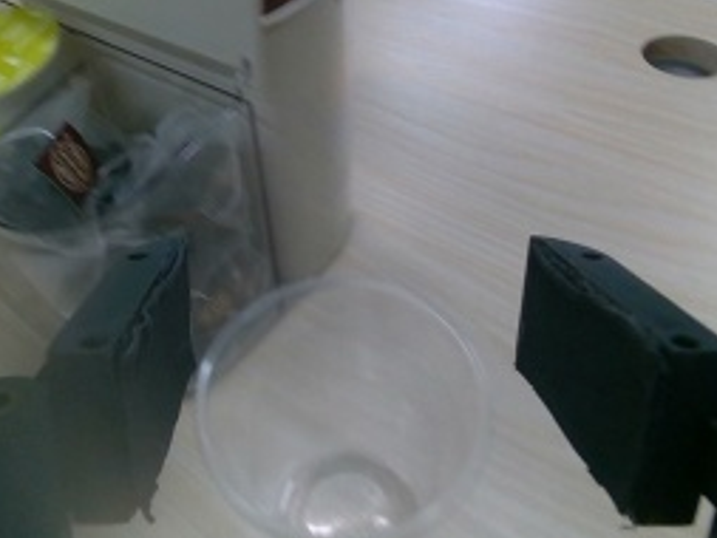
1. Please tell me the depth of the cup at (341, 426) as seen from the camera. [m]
0.226 m
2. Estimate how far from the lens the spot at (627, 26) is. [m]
0.423 m
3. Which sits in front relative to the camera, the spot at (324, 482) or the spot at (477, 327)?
the spot at (324, 482)
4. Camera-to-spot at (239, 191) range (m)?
0.208 m
